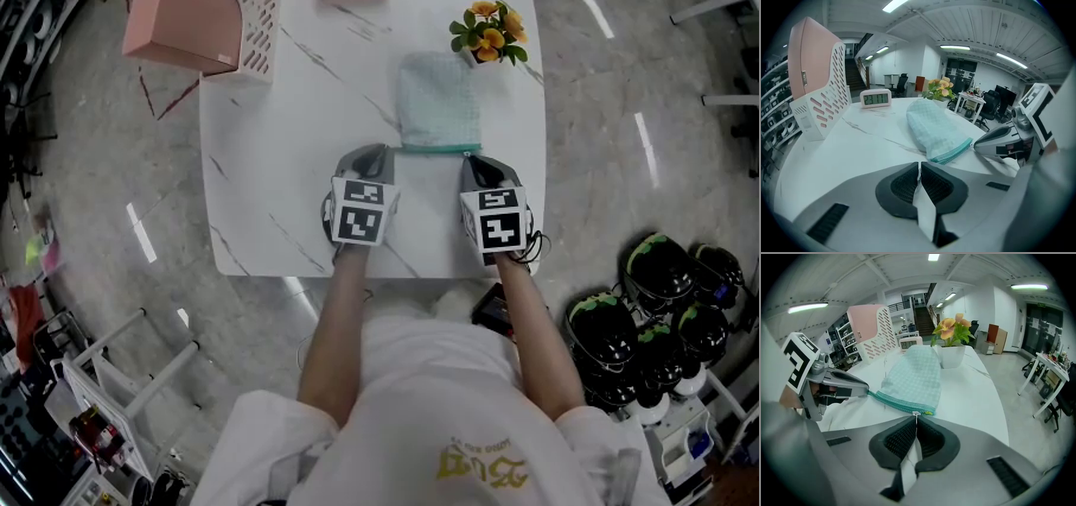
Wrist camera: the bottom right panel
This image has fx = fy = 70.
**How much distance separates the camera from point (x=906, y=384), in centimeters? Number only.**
15.8

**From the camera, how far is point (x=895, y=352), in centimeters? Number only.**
45.4

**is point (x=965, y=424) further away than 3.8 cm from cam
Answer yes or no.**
yes

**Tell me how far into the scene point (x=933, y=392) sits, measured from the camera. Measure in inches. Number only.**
5.6

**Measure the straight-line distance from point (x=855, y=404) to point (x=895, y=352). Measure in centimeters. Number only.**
38.5

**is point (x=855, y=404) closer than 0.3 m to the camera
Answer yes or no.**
yes

